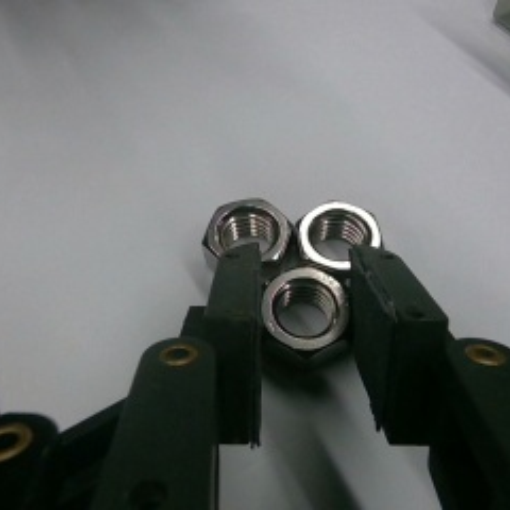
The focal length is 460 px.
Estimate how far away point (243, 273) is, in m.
0.085
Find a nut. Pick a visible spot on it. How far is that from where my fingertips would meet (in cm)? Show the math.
Where the fingertips would meet: at (303, 281), depth ≈ 11.2 cm
Nut: at (247, 219), depth ≈ 10.6 cm
Ahead = object depth − fingertip depth = 10.6 − 11.2 = -0.6 cm
Right of the fingertips ≈ -1.3 cm
Down from the fingertips ≈ -1.4 cm
Total distance = √(ahead² + right² + down²) = √((-0.6)² + (-1.3)² + (-1.4)²) = 2.0 cm
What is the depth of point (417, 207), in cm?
13.4
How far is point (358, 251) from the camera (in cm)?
9.1
